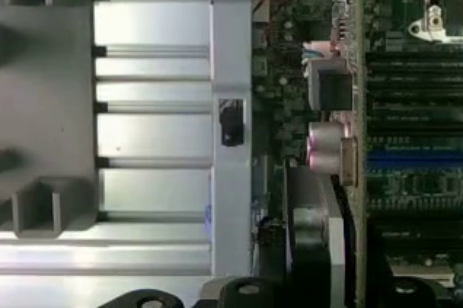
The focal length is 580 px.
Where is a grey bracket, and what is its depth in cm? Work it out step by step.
Position in the image: (230, 13)
Edges: (212, 57), (251, 58)
Size in the image = sqrt((251 - 212)^2 + (58 - 57)^2) = 39 px
Real size ≈ 1.6 cm
Depth = focal length * real size / size in the image = 580 * 1.6 / 39 = 23.8 cm
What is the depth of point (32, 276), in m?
0.409
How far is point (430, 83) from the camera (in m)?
0.385
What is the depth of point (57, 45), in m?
0.395
